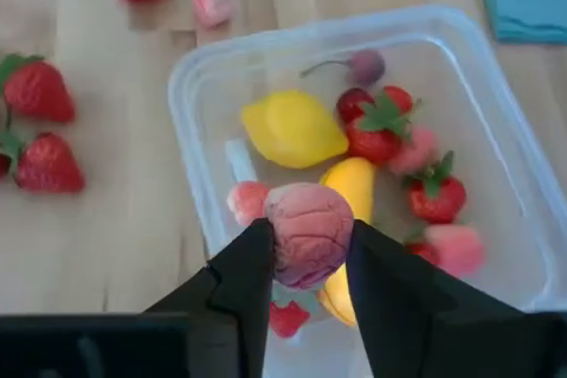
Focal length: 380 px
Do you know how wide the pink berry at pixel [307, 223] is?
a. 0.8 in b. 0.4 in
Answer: a. 0.8 in
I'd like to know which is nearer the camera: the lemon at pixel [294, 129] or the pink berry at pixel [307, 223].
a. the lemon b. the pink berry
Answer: b. the pink berry
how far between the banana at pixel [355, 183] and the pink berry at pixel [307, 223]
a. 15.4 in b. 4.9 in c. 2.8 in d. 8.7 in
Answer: b. 4.9 in
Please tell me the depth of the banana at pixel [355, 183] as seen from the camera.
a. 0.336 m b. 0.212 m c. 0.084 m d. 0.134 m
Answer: b. 0.212 m
